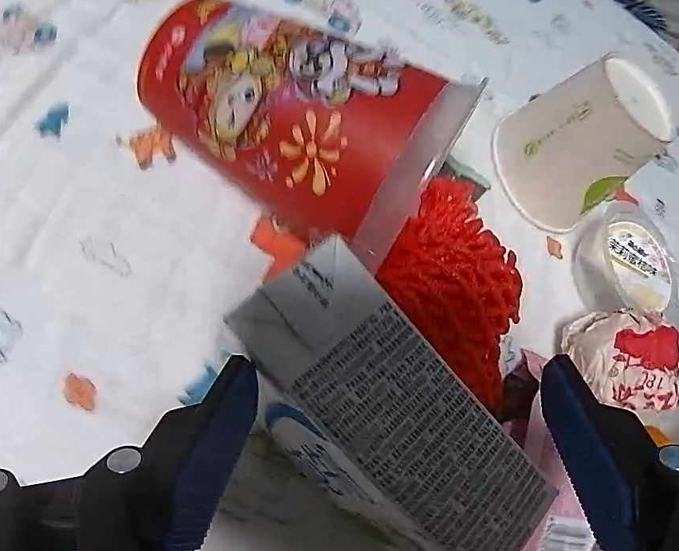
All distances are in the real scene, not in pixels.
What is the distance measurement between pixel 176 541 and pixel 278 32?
0.485 feet

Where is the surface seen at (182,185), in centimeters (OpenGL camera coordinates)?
(-6.5, 3.6, -19.3)

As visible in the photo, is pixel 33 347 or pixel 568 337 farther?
pixel 568 337

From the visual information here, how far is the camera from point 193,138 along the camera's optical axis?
0.17 meters

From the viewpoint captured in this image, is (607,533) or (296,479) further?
(296,479)

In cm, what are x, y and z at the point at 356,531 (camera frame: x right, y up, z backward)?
(0.4, -9.8, -17.1)

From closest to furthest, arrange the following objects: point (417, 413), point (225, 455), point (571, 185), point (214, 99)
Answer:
point (225, 455) → point (417, 413) → point (214, 99) → point (571, 185)

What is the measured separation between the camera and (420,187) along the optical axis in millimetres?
136

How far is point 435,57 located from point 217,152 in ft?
0.54

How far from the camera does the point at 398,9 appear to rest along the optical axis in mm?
266

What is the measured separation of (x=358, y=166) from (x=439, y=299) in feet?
0.18

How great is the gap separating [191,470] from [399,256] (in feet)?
0.36

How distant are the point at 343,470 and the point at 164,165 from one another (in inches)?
5.49

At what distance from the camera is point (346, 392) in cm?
12.3

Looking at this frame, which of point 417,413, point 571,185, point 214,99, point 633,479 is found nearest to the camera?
point 633,479

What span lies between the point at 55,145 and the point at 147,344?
0.312 ft

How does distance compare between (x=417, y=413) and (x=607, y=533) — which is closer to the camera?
(x=607, y=533)

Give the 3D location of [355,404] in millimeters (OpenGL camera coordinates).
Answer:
(4, -33, -123)

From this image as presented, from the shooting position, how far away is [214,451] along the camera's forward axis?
3.52 inches

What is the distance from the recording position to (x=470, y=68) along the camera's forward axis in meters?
0.27

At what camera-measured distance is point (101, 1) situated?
0.681 feet

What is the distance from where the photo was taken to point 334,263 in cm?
13.3

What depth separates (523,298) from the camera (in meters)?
0.23
